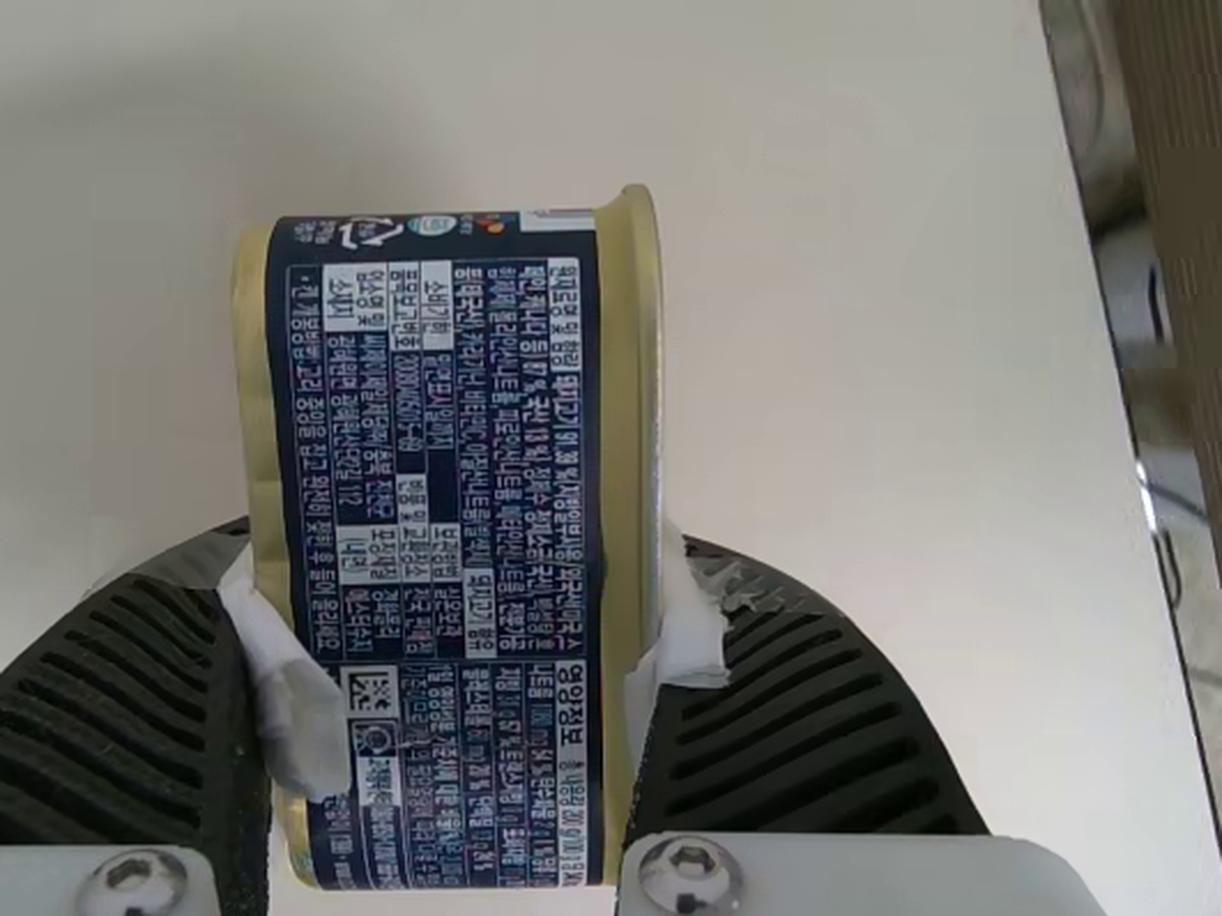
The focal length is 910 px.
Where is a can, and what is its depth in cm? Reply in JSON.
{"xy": [449, 373], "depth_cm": 9.9}
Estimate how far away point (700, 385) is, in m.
0.214
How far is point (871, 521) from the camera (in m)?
0.234
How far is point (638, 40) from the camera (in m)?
0.198
